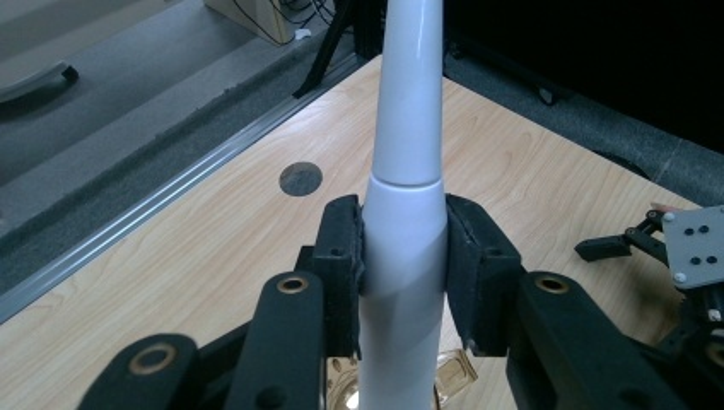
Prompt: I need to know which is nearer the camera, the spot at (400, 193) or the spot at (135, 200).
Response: spot at (400, 193)

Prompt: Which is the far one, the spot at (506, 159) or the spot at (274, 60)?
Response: spot at (274, 60)

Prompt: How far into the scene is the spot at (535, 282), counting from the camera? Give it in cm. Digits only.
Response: 7.3

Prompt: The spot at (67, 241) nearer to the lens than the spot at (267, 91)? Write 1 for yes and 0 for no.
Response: 1

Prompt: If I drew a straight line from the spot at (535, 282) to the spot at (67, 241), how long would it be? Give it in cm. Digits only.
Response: 140.0

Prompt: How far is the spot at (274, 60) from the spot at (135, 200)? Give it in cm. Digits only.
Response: 75.2

